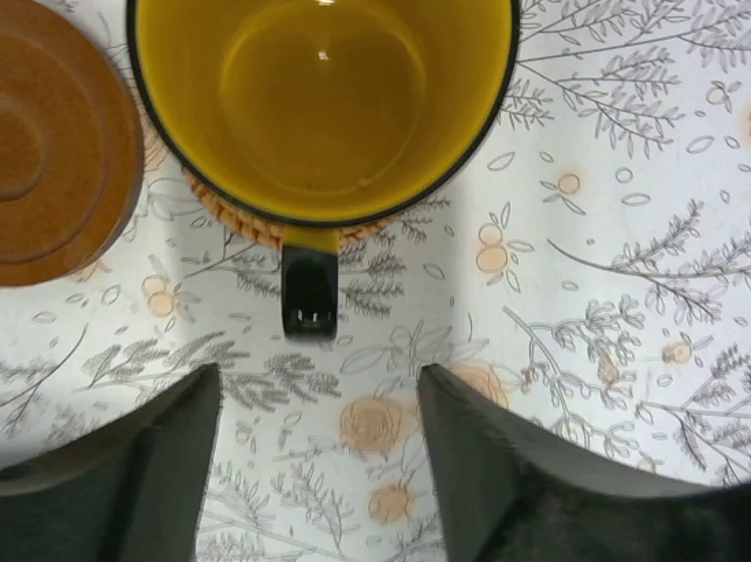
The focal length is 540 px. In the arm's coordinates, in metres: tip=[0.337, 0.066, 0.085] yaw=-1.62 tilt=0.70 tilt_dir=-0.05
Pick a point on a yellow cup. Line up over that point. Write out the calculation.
Yellow cup: pixel (324, 85)
Spot straight below the gripper: (323, 322)
Error right in the image: about 0.002 m
Error up in the image: about 0.091 m
Image right, in the arm's axes = (cos(yaw), sin(yaw)) = (cos(-1.62), sin(-1.62)) = (-0.049, -0.999)
Image up, in the arm's axes = (-sin(yaw), cos(yaw)) = (0.999, -0.049)
Move = error right * image right + error up * image up = 0.002 * (-0.049, -0.999) + 0.091 * (0.999, -0.049) = (0.091, -0.006) m
Goal = tip + move = (0.337, 0.066) + (0.091, -0.006) = (0.428, 0.060) m
Distance to move = sqrt(0.091^2 + (-0.006)^2) = 0.091 m
Lined up already (within 0.02 m)? 0.091 >= 0.02, so no
